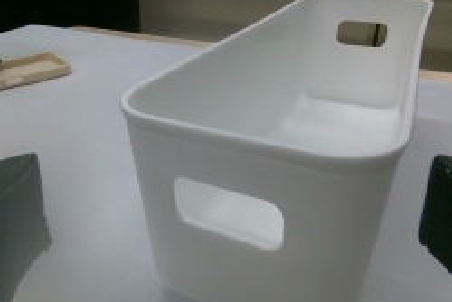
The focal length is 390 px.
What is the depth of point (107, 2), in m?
1.544
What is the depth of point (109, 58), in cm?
52.4
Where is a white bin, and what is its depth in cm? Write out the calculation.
Location: (237, 160)
Edge pixels: (124, 97), (391, 181)
Size in the image = √((391 - 124)² + (181 - 97)²) = 280 px
True size ≈ 9.5 cm
Distance from the camera = focal length · true size / size in the image = 390 · 9.5 / 280 = 13.2 cm
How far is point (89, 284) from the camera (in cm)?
20.0
